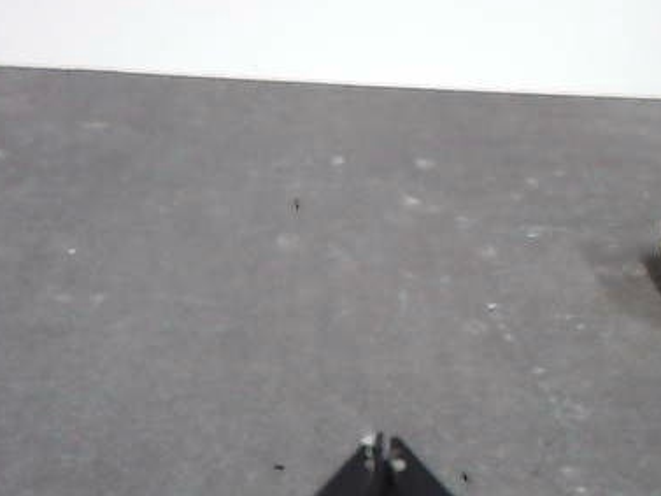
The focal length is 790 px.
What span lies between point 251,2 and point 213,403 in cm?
47.4

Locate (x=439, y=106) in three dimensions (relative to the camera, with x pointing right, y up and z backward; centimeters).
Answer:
(9.7, 12.6, -71.1)

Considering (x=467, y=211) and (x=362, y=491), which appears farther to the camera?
(x=467, y=211)

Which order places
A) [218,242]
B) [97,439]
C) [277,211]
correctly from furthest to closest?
[277,211] → [218,242] → [97,439]

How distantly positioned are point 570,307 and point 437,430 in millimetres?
133

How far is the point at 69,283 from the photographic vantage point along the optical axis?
42.0cm

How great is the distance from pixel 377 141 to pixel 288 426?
347 millimetres

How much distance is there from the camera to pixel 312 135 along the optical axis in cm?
62.9

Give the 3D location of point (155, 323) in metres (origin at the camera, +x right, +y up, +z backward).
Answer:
(-0.084, -0.037, -0.389)

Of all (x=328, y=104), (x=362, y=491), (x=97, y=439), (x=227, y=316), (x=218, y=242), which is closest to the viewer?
(x=362, y=491)

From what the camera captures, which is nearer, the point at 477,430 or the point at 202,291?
the point at 477,430

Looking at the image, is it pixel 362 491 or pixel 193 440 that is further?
pixel 193 440

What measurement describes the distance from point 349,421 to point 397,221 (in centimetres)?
19.7

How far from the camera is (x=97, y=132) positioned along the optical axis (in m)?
0.62

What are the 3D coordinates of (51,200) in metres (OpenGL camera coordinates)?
(-0.170, 0.028, -0.506)

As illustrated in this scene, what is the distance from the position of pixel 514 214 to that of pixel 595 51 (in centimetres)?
29.7

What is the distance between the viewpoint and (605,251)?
47.7cm

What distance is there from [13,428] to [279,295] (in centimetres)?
14.6

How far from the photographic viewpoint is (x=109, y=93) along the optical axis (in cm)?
69.3

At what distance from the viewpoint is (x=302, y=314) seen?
40.0 centimetres

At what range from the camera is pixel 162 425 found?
0.32 m

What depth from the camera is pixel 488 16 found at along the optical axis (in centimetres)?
72.4

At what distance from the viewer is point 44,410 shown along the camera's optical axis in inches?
12.95
